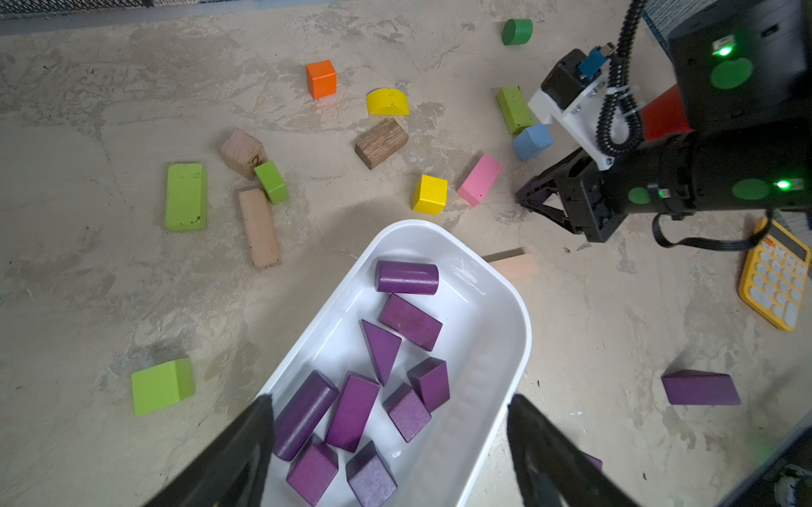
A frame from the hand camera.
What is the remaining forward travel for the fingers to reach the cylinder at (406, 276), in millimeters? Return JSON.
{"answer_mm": 166}
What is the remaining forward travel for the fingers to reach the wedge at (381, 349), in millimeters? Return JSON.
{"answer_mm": 122}
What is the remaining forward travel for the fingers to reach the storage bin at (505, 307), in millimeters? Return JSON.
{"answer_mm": 148}
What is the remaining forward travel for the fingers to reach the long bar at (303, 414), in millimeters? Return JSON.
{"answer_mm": 82}
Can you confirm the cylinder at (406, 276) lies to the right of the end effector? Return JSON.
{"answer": true}
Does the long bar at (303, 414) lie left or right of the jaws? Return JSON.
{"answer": "left"}
